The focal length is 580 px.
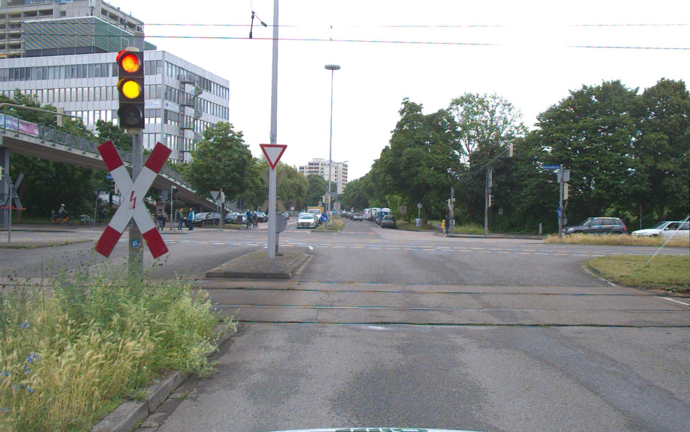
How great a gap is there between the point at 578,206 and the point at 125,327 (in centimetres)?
5810

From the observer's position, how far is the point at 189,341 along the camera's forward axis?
5772mm

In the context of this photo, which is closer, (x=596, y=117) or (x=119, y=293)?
(x=119, y=293)

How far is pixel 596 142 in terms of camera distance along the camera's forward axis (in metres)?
51.8

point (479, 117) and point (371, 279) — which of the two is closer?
point (371, 279)

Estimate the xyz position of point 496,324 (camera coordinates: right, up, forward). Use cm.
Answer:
(211, -154, 841)

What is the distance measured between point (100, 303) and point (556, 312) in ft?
22.8

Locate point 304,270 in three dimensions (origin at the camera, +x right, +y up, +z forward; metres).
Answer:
(-1.20, -1.42, 14.94)

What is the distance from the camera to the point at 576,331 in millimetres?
7813

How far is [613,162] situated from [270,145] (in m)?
43.1

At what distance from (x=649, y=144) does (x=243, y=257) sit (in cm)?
4541

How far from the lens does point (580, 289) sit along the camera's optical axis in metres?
12.6

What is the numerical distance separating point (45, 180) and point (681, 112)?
202 ft

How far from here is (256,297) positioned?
33.6 feet

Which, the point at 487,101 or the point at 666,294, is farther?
the point at 487,101

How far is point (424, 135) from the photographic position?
66.0m

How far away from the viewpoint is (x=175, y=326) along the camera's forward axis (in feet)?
18.8

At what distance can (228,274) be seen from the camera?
13.6 m

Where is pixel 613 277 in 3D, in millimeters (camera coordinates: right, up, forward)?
(6595, -1551, 14556)

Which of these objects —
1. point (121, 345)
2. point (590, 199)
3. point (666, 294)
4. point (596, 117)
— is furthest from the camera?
point (590, 199)

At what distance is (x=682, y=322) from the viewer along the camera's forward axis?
8821 millimetres

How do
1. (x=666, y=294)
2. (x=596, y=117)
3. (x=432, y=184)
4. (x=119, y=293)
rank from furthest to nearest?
(x=432, y=184)
(x=596, y=117)
(x=666, y=294)
(x=119, y=293)

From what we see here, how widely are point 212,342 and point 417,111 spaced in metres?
62.7
